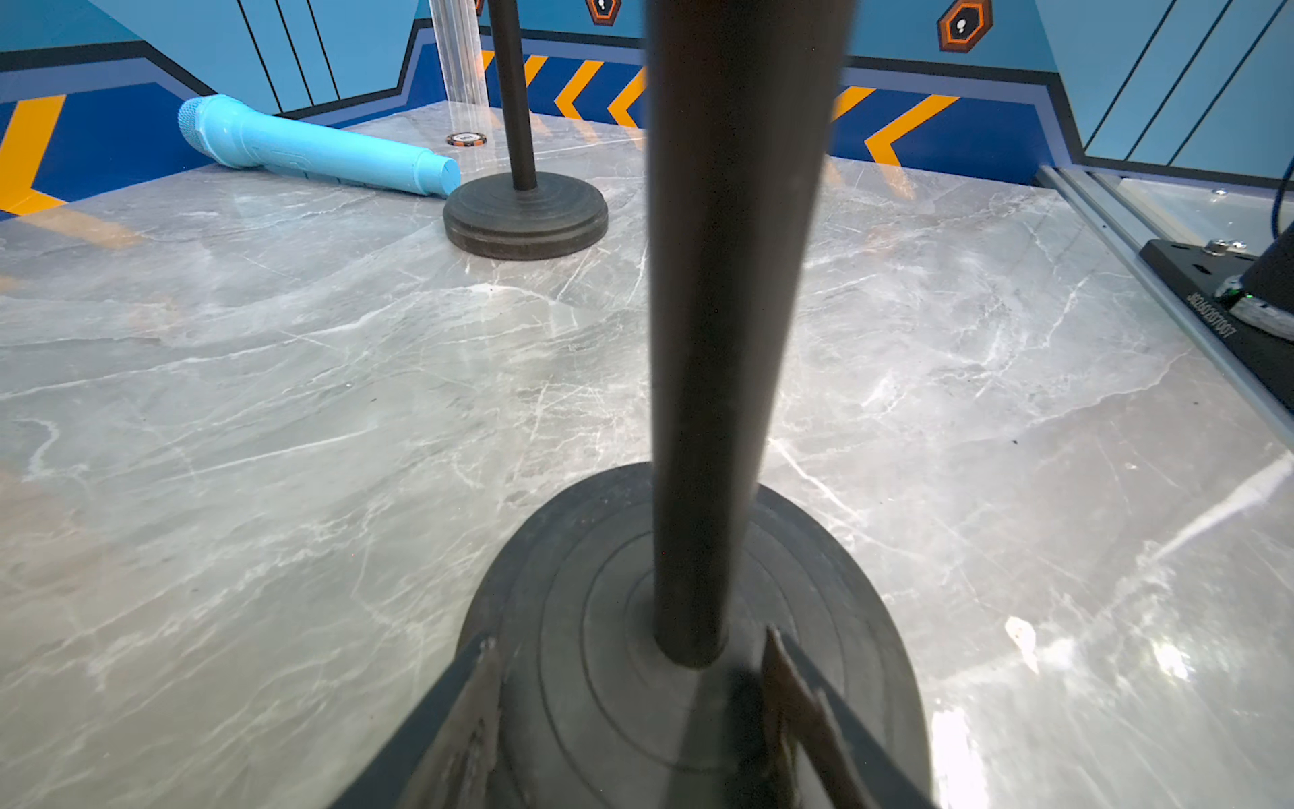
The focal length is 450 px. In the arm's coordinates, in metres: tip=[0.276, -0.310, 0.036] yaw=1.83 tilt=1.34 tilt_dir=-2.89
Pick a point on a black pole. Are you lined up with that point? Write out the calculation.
Black pole: at (514, 110)
Going straight down, the gripper lands at: (634, 652)
Gap right in the image ~ -0.075 m
Gap up in the image ~ 0.280 m
Image right, in the arm's axes = (cos(yaw), sin(yaw)) = (cos(1.83), sin(1.83)) = (-0.256, 0.967)
Image up, in the arm's axes = (-sin(yaw), cos(yaw)) = (-0.967, -0.256)
Move = gap right * image right + gap up * image up = -0.075 * (-0.256, 0.967) + 0.280 * (-0.967, -0.256) = (-0.252, -0.144) m
Goal = tip + move = (0.276, -0.310) + (-0.252, -0.144) = (0.024, -0.454) m
Length of the move = sqrt((-0.252)**2 + (-0.144)**2) = 0.290 m
Lined up (within 0.02 m)? 0.290 >= 0.02, so no
